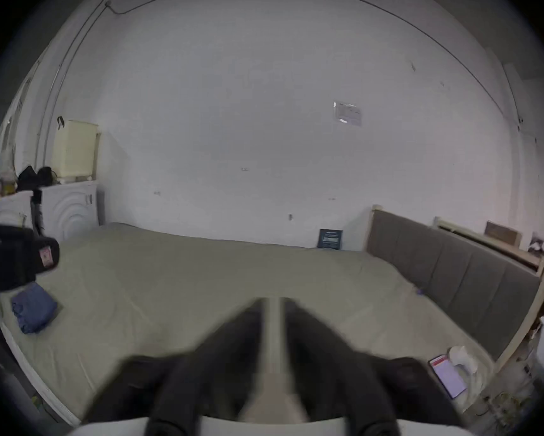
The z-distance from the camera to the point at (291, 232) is 122.9 centimeters.
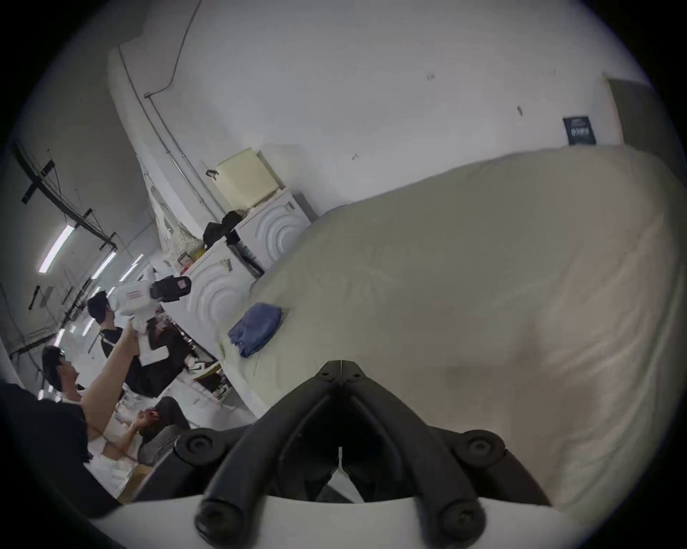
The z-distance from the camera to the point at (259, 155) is 150.6 centimeters.
